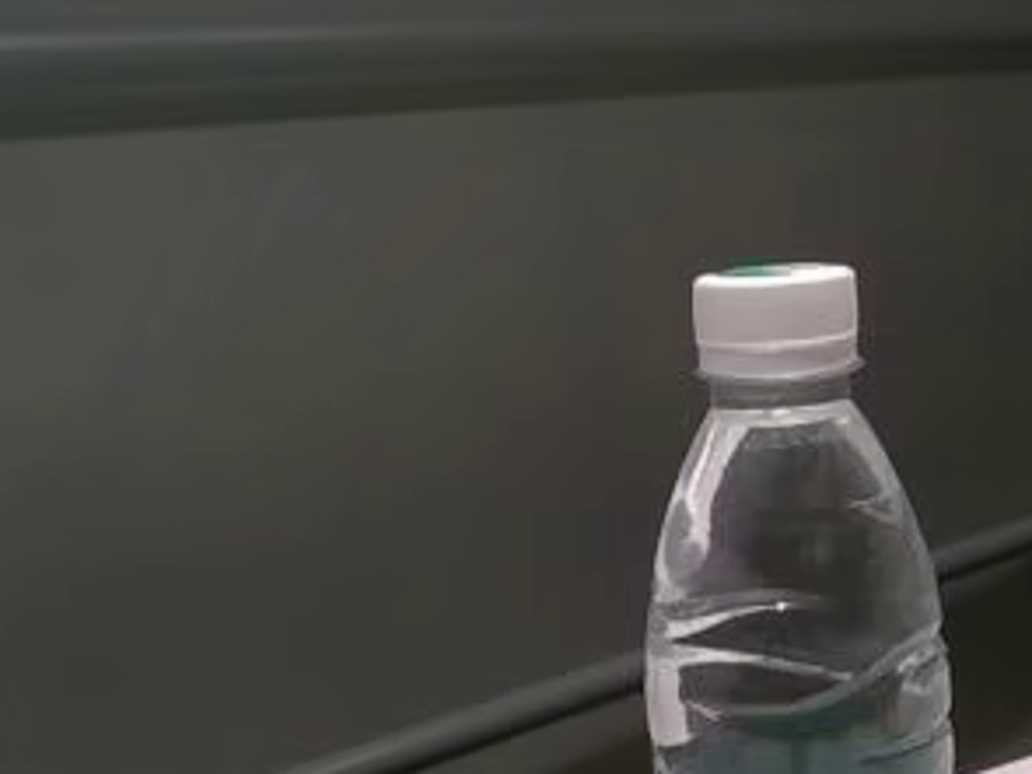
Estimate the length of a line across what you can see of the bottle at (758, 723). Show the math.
Real span ≈ 6.2 cm
Edges: (649, 725), (949, 722)
Span in pixels = √((949 - 649)² + (725 - 722)²) = 300 px
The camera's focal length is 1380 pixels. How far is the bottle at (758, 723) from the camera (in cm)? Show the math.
Depth = focal length × real span / span in pixels = 1380 × 6.2 / 300 = 28.5 cm
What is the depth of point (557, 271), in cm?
89.8
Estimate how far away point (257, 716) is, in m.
0.844
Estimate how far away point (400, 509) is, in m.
0.868
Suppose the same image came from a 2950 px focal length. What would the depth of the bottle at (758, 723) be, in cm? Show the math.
Depth = focal length × real span / span in pixels = 2950 × 6.2 / 300 = 61.0 cm
